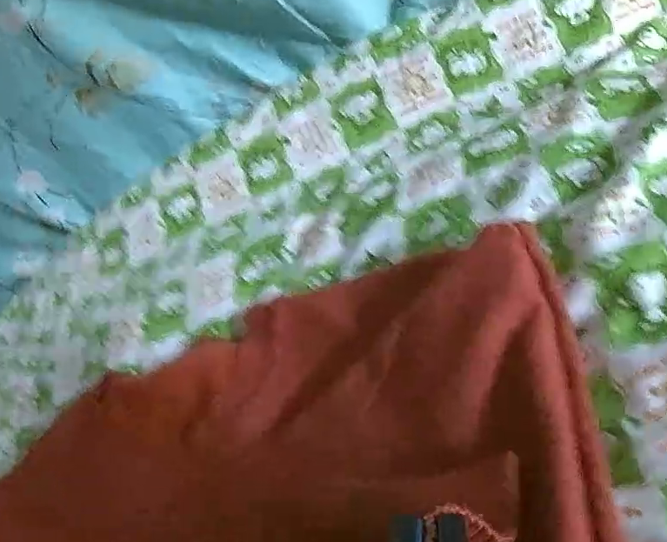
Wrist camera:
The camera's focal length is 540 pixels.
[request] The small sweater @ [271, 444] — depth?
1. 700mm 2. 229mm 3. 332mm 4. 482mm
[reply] 2
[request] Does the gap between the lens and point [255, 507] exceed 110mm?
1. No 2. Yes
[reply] 2
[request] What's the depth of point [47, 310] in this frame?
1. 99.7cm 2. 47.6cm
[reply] 2
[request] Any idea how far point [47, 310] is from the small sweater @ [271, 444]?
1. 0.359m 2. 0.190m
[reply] 1
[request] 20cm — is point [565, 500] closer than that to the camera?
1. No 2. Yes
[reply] 2
